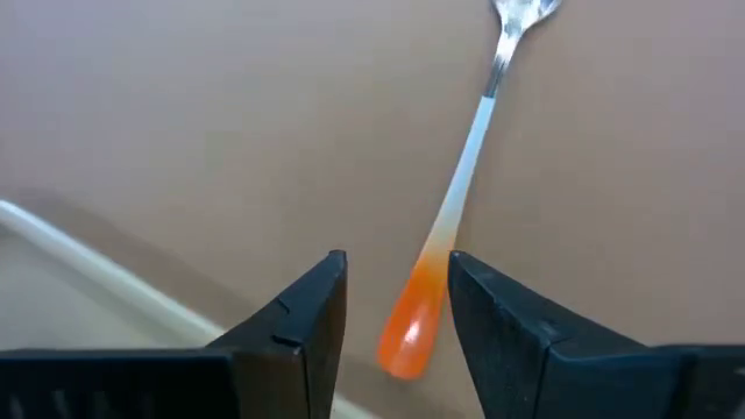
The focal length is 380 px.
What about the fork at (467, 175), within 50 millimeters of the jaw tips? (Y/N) N.
